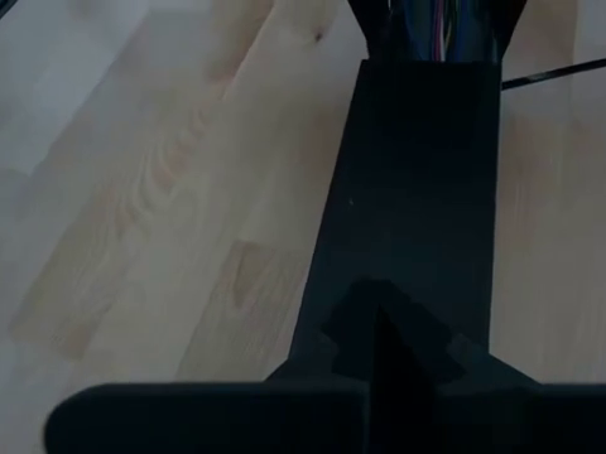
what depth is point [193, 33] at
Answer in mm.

approximately 225 millimeters

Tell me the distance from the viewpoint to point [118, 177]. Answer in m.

approximately 0.20 meters

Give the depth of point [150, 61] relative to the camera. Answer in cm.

approximately 22 centimeters

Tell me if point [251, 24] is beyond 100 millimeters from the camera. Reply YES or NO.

YES

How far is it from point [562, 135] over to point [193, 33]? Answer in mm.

approximately 189 millimeters

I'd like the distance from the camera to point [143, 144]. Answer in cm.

approximately 20 centimeters

